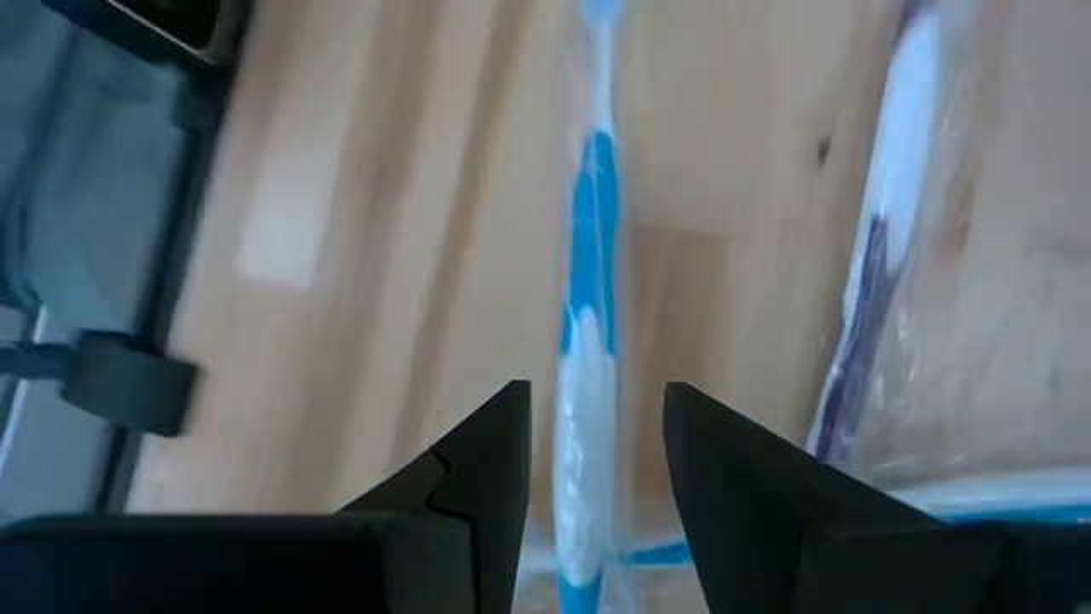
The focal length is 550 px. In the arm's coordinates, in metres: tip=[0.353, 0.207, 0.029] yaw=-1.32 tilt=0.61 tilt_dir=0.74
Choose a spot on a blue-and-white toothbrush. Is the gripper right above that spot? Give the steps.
Blue-and-white toothbrush: at (588, 365)
Going straight down, the gripper lands at: (626, 403)
Offset right in the picture ≈ -0.008 m
Offset up in the picture ≈ 0.008 m
Picture right, in the arm's axes = (cos(yaw), sin(yaw)) = (cos(-1.32), sin(-1.32)) = (0.248, -0.969)
Picture up, in the arm's axes = (-sin(yaw), cos(yaw)) = (0.969, 0.248)
Move = offset right · picture right + offset up · picture up = -0.008 · (0.248, -0.969) + 0.008 · (0.969, 0.248) = (0.006, 0.010) m
Goal = tip + move = (0.353, 0.207) + (0.006, 0.010) = (0.359, 0.217) m
Distance to move = √(0.006² + 0.010²) = 0.012 m
Lined up (within 0.02 m)? 0.012 < 0.02, so yes
